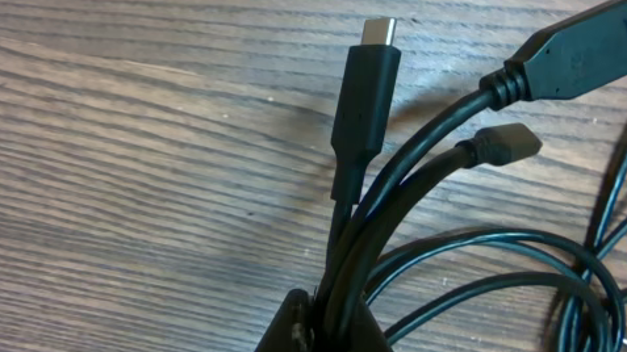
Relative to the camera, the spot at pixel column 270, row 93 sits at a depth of 6.9 inches.
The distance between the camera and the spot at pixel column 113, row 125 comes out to 7.1 inches.
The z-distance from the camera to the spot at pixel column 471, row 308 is 7.0 inches.
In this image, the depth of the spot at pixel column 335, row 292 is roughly 3.4 inches.
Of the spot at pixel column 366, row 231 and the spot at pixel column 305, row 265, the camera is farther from the spot at pixel column 305, row 265.
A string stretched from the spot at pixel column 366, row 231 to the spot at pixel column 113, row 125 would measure 5.2 inches.
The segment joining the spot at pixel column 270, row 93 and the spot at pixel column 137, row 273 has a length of 3.7 inches.
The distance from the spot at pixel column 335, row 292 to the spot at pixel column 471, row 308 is 4.5 inches.
